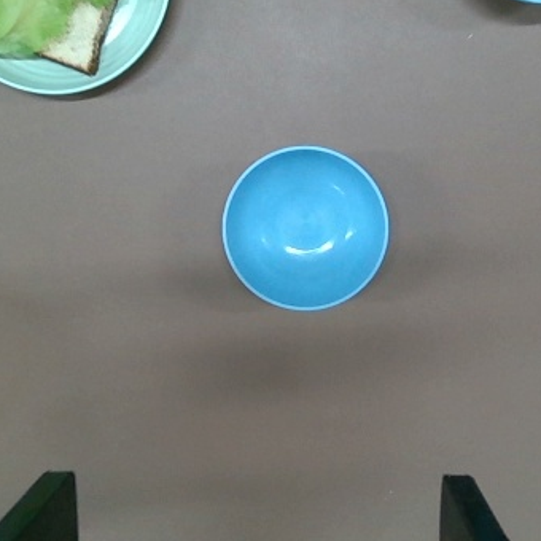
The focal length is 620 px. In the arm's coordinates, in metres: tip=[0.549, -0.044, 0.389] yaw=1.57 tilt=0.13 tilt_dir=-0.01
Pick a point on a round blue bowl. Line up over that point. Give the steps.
Round blue bowl: at (304, 220)
Spot straight below the gripper: (289, 232)
Error right in the image: about 0.013 m
Error up in the image: about 0.010 m
Image right, in the arm's axes = (cos(yaw), sin(yaw)) = (cos(1.57), sin(1.57)) = (0.001, 1.000)
Image up, in the arm's axes = (-sin(yaw), cos(yaw)) = (-1.000, 0.001)
Move = error right * image right + error up * image up = 0.013 * (0.001, 1.000) + 0.010 * (-1.000, 0.001) = (-0.010, 0.013) m
New position = tip + move = (0.549, -0.044) + (-0.010, 0.013) = (0.539, -0.031) m
Distance to move = sqrt((-0.010)^2 + 0.013^2) = 0.016 m
Lined up to begin with (within 0.02 m)? 0.016 < 0.02, so yes
